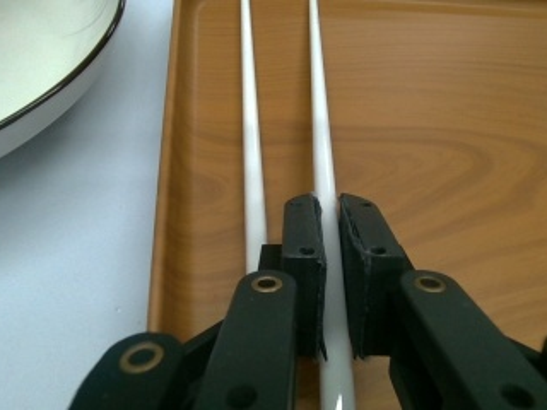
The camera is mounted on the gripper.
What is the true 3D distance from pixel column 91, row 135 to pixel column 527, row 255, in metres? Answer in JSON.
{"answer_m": 0.16}
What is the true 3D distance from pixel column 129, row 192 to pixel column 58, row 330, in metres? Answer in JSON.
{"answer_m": 0.05}
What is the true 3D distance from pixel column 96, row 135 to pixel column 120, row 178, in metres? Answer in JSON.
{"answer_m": 0.02}
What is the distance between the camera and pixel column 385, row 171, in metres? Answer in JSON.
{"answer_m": 0.13}
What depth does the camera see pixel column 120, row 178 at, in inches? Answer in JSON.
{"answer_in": 5}
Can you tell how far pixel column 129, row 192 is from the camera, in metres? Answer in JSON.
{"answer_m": 0.12}
